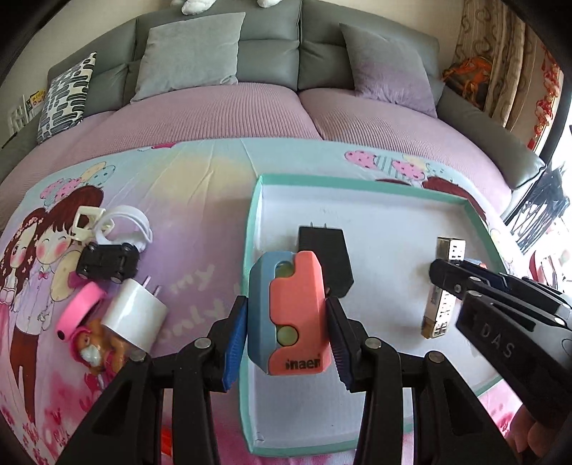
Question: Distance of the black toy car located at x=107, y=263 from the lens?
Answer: 13.9 centimetres.

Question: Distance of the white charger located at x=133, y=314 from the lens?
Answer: 12.1 centimetres.

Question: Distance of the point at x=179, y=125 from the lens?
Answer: 37.3 centimetres.

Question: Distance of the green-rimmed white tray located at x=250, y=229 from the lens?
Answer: 17.6 centimetres.

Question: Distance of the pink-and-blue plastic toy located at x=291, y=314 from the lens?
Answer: 10.5 centimetres.

